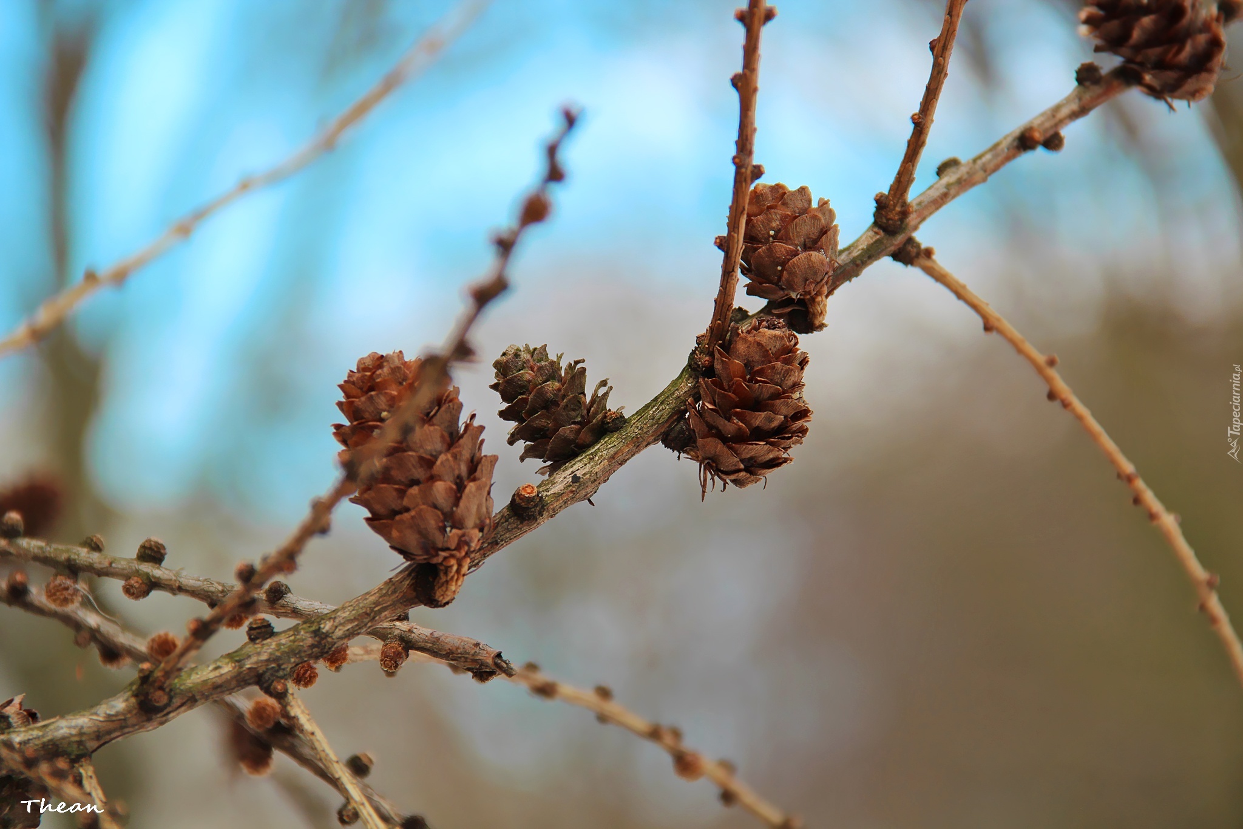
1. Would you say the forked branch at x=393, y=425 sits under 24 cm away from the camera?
Yes.
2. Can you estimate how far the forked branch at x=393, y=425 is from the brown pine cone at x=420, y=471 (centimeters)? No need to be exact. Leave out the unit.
3
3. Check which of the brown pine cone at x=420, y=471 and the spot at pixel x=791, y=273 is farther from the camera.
spot at pixel x=791, y=273
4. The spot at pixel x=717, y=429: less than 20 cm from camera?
Yes.
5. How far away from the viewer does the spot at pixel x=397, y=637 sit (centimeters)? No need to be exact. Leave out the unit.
15
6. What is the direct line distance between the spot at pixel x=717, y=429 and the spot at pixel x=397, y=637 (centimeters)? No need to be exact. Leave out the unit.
6
